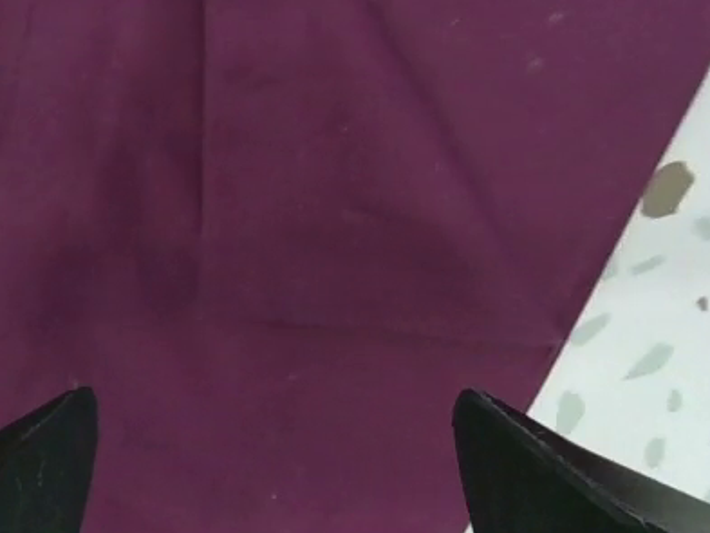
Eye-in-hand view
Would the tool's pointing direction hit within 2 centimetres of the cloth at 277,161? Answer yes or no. Yes
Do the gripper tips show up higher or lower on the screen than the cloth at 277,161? Lower
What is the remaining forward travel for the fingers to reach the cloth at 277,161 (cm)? Approximately 9.1 centimetres
